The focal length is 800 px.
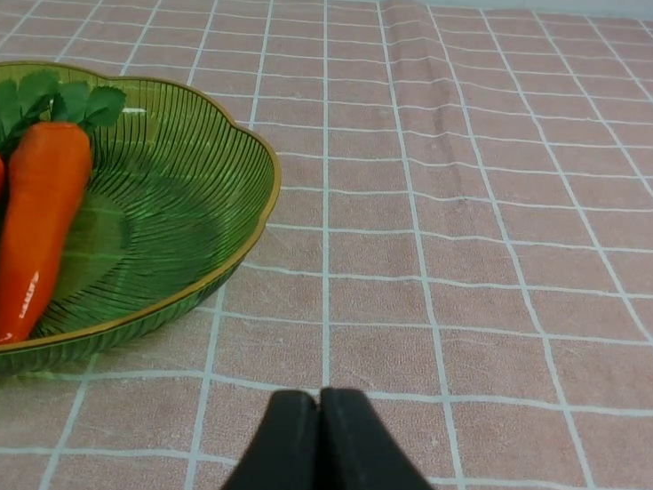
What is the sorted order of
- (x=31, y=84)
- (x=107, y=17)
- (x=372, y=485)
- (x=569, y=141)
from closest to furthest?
(x=372, y=485), (x=31, y=84), (x=569, y=141), (x=107, y=17)

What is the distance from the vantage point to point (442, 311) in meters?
0.367

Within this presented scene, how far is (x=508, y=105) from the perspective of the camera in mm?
549

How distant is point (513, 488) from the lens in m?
0.291

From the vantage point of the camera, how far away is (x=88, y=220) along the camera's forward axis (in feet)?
1.314

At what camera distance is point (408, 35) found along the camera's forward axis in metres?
0.639

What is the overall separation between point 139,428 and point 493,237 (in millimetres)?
211

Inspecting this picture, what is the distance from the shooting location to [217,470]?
0.283 meters

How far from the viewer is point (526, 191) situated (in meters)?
0.460

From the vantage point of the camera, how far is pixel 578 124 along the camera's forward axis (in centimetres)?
53.4

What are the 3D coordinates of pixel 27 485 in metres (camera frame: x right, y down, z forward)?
(-0.102, 0.082, 0.271)

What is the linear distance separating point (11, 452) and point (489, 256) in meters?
0.239

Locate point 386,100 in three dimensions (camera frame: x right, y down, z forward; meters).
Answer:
(0.040, -0.098, 0.543)

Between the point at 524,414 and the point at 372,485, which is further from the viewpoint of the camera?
the point at 524,414

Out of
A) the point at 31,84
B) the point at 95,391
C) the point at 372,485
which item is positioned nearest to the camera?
the point at 372,485

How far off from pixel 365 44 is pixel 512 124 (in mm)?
148

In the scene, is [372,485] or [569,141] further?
[569,141]

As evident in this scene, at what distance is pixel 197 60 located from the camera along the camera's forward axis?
1.877 feet

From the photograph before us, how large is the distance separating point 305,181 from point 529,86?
0.213 m

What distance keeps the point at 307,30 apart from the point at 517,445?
415mm

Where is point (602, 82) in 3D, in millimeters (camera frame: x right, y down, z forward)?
(199, -117, 592)

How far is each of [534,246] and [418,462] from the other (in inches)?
6.33

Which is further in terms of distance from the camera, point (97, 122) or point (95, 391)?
point (97, 122)
